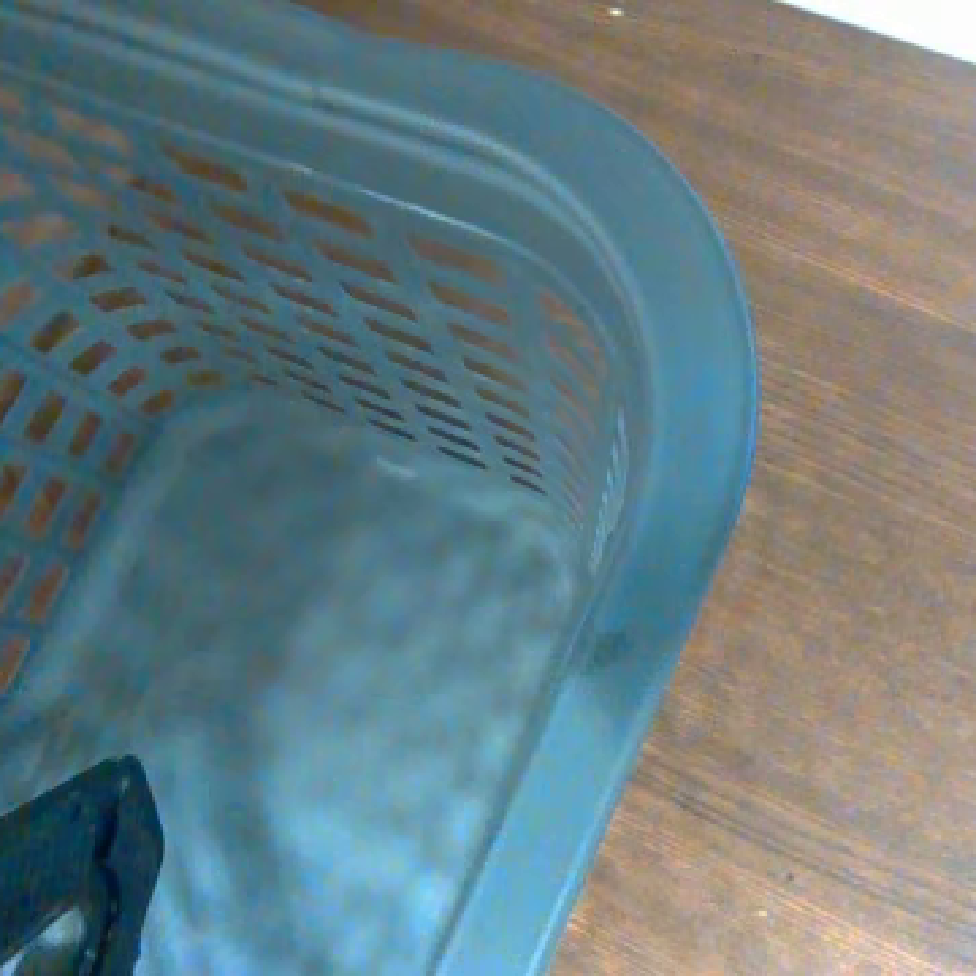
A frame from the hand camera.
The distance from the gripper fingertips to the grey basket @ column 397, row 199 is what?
0.133 m
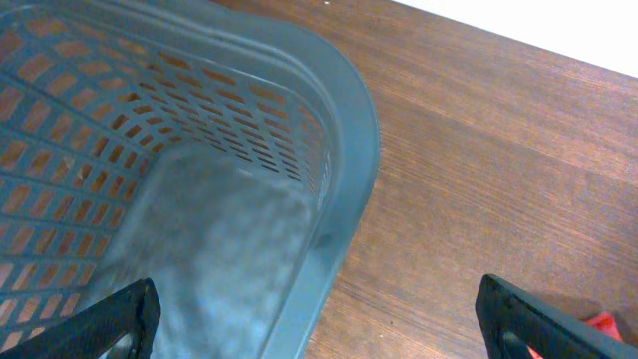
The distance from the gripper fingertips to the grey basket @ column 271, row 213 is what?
0.313 m
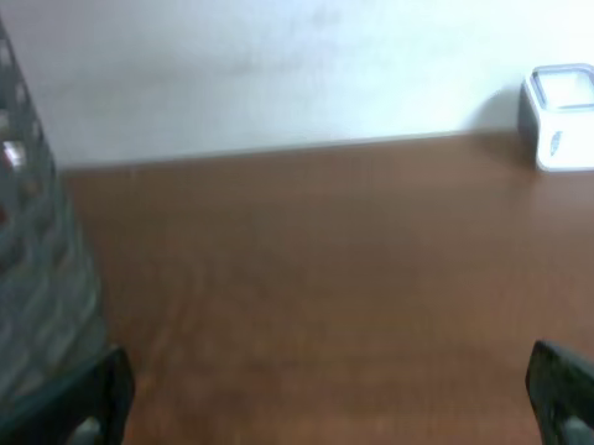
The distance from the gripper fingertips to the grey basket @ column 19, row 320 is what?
0.220 m
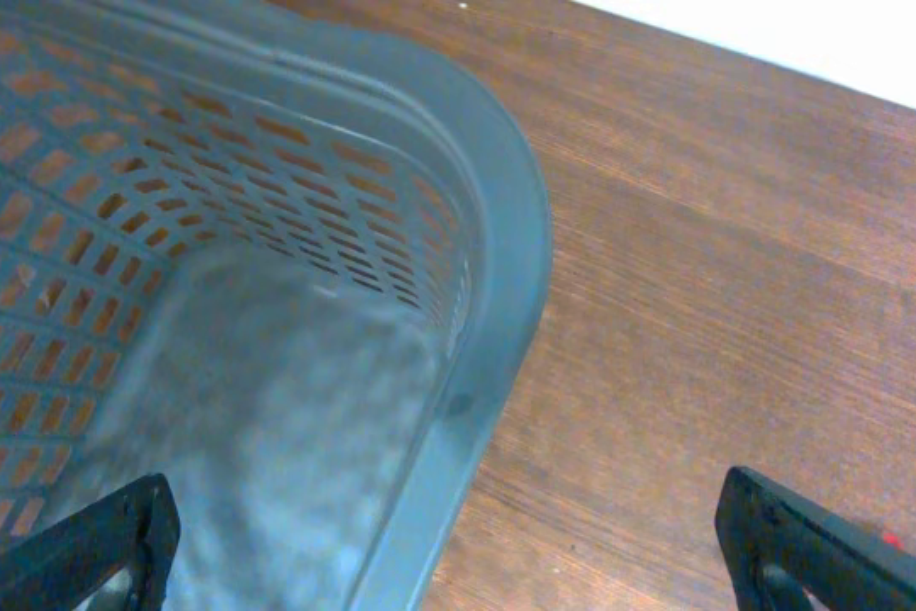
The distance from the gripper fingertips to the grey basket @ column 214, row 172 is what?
0.263 m
